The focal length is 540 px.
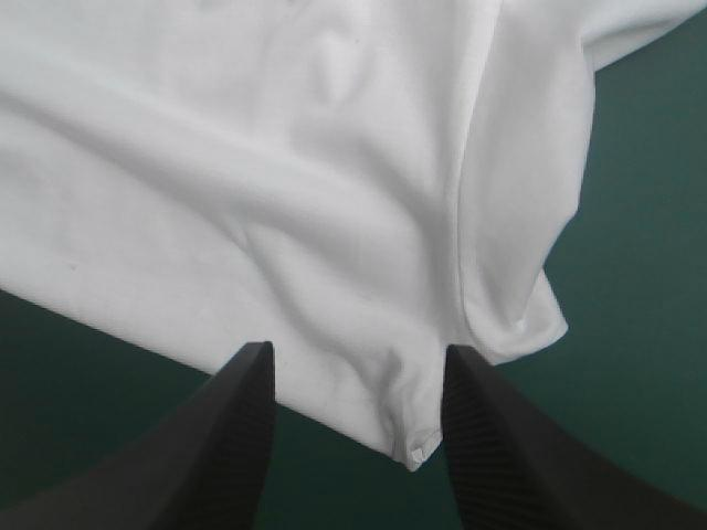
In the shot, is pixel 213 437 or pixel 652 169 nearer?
pixel 213 437

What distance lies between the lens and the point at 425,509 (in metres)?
0.25

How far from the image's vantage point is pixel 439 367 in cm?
23.1

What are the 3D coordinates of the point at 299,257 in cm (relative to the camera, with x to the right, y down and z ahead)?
(-2.3, 0.8, 24.5)

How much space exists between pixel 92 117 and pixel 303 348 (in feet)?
0.47

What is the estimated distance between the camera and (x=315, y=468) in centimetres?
25.8

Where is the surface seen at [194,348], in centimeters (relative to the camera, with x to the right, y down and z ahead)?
(-7.4, 5.2, 25.9)

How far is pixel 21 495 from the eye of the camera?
288mm

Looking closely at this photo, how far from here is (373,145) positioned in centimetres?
23.5

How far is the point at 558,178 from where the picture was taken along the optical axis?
22.4 centimetres

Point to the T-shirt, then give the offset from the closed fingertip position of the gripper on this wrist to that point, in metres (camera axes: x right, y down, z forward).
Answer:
(277, 166), offset (-0.034, -0.065, 0.120)

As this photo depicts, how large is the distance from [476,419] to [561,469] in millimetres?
22

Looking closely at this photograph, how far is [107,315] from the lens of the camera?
26.4 cm

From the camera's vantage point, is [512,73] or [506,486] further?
[512,73]

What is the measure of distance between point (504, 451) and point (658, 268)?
0.18 m

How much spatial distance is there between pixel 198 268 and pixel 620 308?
18.5 centimetres

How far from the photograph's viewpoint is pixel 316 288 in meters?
0.24
